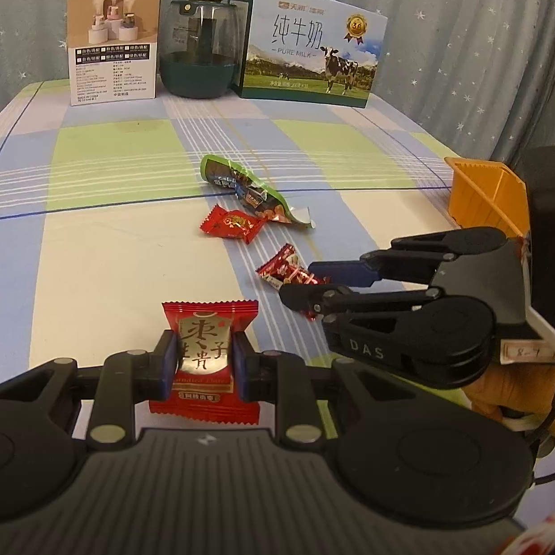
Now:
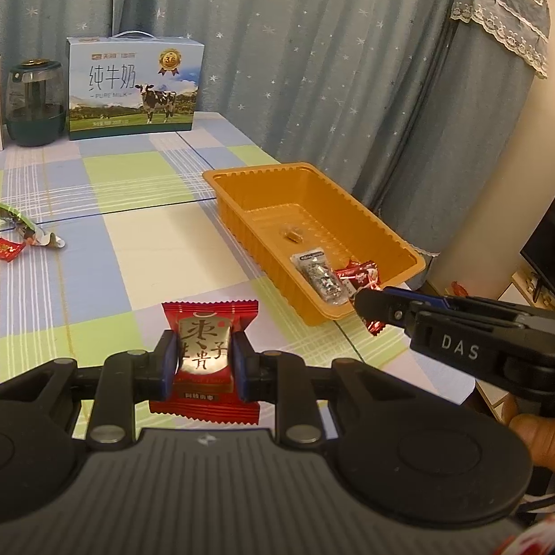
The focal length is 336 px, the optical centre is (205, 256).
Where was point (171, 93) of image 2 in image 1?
[354, 63]
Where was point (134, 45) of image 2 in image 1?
[323, 2]
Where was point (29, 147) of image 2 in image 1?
[192, 99]
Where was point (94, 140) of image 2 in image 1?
[271, 101]
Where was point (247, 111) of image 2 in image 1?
[393, 96]
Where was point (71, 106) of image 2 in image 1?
[249, 57]
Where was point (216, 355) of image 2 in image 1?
moved
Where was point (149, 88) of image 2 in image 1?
[333, 52]
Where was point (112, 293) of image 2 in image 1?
hidden
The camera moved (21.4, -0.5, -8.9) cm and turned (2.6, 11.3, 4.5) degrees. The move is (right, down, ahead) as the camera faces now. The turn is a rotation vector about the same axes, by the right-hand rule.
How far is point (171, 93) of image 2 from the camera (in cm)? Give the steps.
In image 1: (354, 63)
Lens distortion: too large to triangulate
Estimated depth ~ 64.5 cm
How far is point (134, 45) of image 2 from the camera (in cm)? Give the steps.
In image 1: (323, 2)
Lens distortion: too large to triangulate
Estimated depth ~ 54.3 cm
